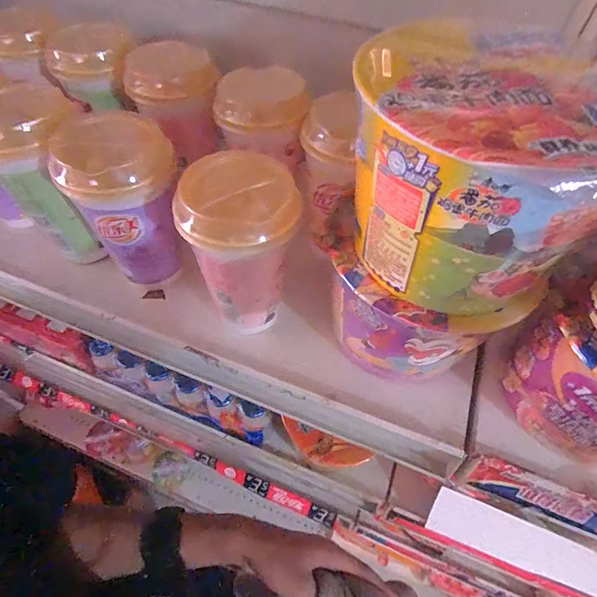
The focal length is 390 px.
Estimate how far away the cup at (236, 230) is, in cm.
28.5
